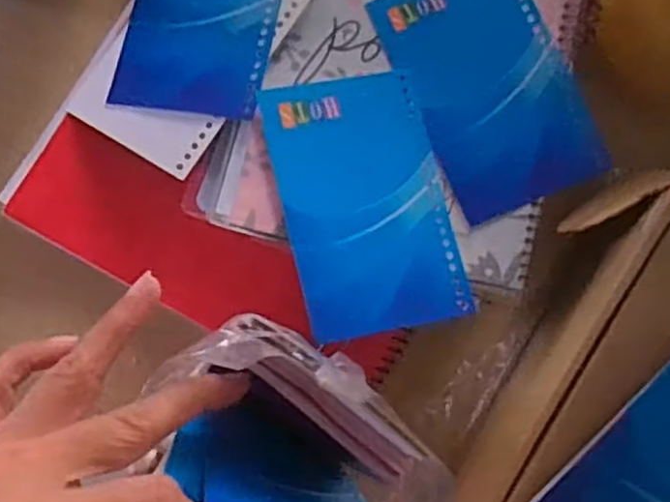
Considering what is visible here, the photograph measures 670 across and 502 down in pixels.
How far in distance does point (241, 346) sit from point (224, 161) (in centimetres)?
13.8

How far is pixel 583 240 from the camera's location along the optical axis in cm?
39.4

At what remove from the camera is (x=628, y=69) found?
415 mm

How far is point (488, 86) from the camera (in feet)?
1.202

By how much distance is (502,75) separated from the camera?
0.368m

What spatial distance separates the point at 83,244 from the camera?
365mm

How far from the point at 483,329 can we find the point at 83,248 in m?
0.222

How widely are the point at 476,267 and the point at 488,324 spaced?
0.061m

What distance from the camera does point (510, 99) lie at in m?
0.365

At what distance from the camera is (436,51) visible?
371mm

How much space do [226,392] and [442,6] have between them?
0.237 m

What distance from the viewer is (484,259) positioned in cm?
35.0

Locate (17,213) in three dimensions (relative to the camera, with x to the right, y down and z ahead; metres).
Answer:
(-0.161, -0.018, 0.360)

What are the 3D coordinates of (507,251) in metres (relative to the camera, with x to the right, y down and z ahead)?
(0.086, 0.001, 0.351)

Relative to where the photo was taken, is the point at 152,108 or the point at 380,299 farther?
the point at 152,108

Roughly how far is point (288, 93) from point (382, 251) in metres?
0.094

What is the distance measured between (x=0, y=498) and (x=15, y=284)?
19.3 cm

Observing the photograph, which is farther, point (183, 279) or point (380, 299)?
point (183, 279)

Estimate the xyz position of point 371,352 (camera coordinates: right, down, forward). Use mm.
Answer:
(19, 55, 373)

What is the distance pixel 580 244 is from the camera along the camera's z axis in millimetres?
395
